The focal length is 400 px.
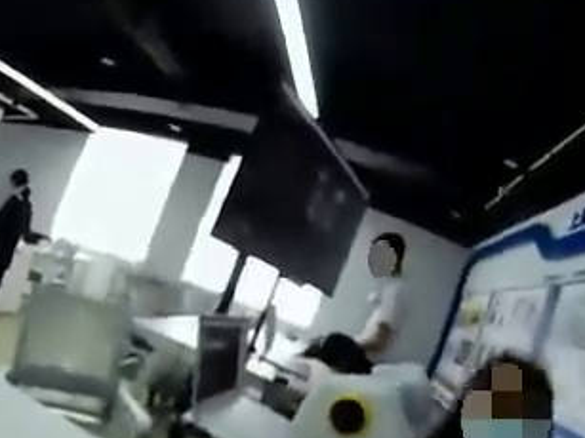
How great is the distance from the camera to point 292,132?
877 millimetres

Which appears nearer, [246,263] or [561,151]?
[246,263]

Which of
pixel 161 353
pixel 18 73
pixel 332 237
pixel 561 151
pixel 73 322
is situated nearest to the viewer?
pixel 332 237

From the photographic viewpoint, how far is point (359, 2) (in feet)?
7.211

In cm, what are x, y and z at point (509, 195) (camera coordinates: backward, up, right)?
(-333.9, 32.4, 198.2)

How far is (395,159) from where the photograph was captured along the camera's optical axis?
3776mm

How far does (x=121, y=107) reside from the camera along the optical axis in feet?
14.833

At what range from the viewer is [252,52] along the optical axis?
3.257 metres

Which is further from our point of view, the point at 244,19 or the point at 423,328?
the point at 423,328

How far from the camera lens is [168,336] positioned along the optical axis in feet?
6.851

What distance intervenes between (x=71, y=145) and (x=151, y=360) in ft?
14.713

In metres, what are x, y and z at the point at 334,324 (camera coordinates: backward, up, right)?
(-4.300, -1.144, 0.469)

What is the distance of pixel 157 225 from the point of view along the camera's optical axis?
5.009 metres

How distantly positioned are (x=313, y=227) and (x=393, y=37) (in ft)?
6.363

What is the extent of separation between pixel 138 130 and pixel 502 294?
4.836 metres

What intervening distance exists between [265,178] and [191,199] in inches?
175.00

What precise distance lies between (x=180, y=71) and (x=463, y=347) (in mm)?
3781

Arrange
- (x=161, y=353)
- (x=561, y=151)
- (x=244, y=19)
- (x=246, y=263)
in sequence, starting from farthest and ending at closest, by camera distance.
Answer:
(x=244, y=19) > (x=561, y=151) > (x=161, y=353) > (x=246, y=263)

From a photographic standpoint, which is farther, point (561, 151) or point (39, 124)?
point (39, 124)

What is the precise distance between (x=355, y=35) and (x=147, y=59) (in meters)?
2.177

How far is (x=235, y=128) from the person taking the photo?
4.389 m

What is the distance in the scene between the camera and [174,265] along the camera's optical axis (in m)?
4.868

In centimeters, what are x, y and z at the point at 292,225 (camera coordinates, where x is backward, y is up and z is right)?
(-96.6, -1.6, 0.0)
